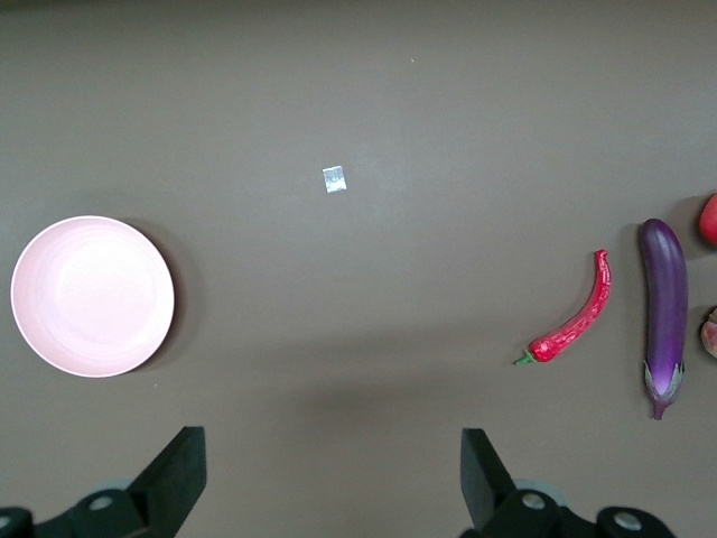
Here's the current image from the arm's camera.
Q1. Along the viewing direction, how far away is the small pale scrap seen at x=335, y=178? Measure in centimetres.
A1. Roughly 53.9 centimetres.

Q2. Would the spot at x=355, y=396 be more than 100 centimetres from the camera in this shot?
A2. No.

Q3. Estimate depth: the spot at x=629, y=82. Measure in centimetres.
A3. Roughly 52.6 centimetres.

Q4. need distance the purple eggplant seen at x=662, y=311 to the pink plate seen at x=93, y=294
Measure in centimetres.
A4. Roughly 70.8 centimetres.

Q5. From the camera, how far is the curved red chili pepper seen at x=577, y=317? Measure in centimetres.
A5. Roughly 53.6 centimetres.

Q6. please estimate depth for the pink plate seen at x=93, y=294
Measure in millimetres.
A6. Roughly 548 millimetres.

